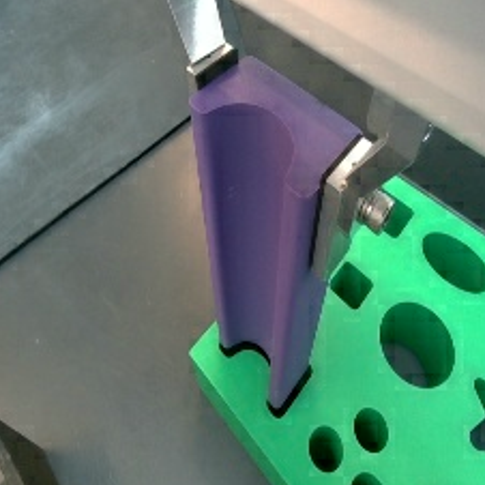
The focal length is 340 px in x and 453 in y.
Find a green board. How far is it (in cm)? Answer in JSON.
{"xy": [413, 421], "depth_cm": 21.6}
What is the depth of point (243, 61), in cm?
13.6
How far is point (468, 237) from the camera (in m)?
0.283
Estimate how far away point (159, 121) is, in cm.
43.0
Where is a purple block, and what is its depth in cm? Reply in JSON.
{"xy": [265, 144], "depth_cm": 13.0}
